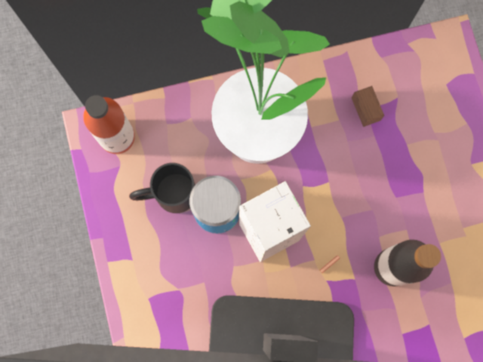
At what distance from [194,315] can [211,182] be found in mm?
221

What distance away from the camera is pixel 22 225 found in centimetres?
204.7

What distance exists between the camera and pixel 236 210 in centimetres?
109.5

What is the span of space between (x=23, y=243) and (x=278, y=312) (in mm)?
1082

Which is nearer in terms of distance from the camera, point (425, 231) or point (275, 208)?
point (275, 208)

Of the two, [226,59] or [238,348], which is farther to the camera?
[226,59]

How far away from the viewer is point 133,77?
58.81 inches

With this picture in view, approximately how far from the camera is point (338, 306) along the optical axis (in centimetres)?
117.0

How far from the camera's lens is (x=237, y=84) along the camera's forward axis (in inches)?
43.73

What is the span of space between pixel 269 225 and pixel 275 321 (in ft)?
0.765

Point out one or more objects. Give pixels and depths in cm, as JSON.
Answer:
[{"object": "box", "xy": [272, 221], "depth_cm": 99.5}, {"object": "block", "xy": [367, 106], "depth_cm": 119.9}]

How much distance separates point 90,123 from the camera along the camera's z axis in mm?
1078

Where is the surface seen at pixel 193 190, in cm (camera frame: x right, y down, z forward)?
(-6.9, 1.4, 110.1)

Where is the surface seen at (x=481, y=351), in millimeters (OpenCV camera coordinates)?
(368, 263, 1168)

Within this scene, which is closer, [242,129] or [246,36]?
[246,36]

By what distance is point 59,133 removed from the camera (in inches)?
82.35

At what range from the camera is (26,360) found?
695 millimetres

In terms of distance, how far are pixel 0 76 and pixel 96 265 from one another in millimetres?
1115
